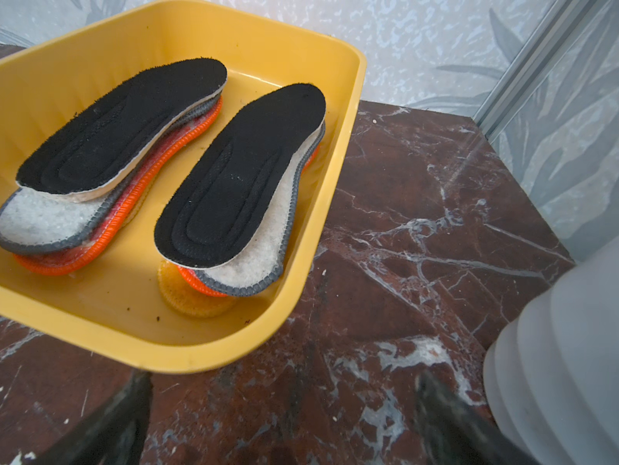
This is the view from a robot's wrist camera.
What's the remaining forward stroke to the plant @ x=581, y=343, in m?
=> 0.017 m in the pointing direction.
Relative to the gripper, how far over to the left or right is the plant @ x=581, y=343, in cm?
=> About 12.5 cm to the right.
